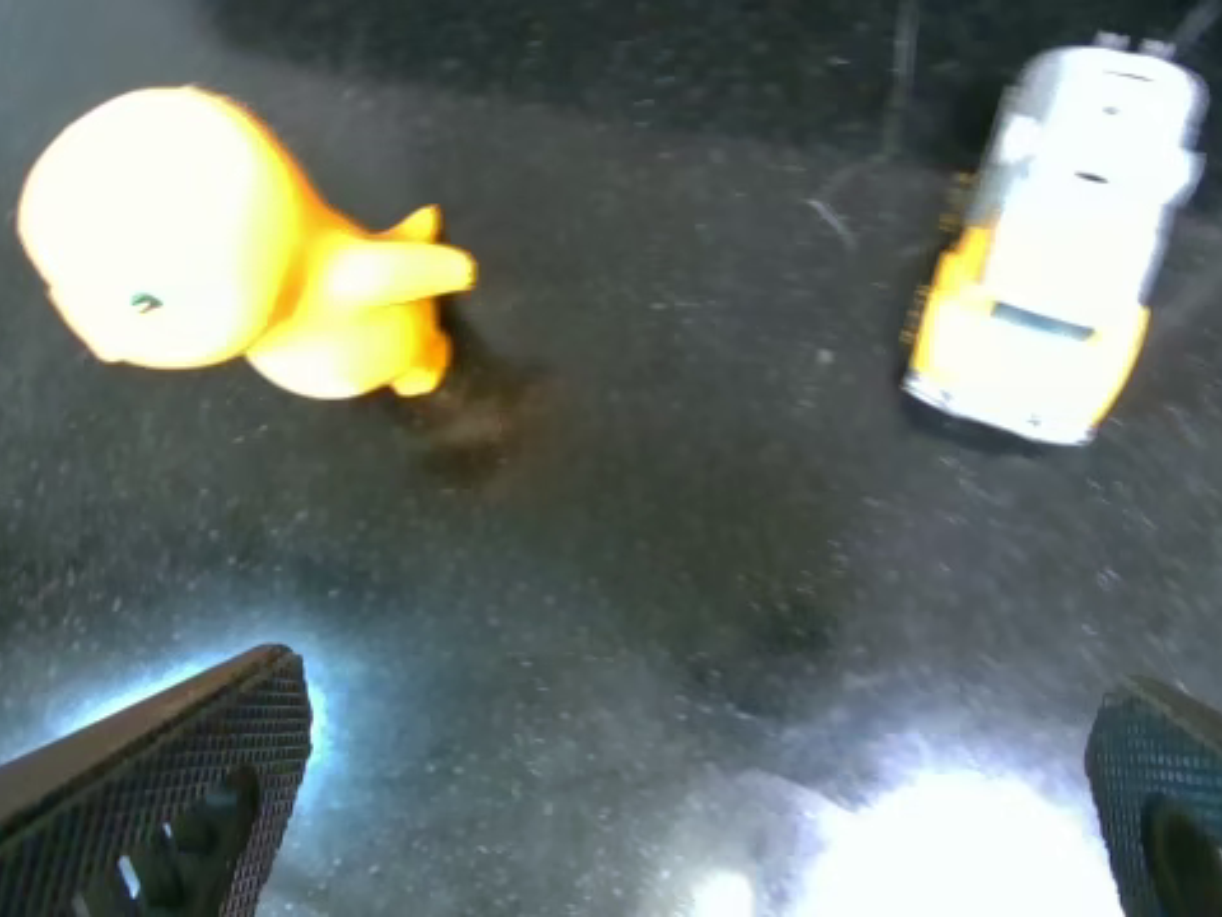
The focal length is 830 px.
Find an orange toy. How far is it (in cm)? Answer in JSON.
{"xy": [217, 248], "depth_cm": 19.9}
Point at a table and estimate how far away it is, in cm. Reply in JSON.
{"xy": [701, 510], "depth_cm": 29.0}
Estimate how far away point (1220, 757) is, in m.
0.076
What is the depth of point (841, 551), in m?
0.280
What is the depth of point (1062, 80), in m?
0.232
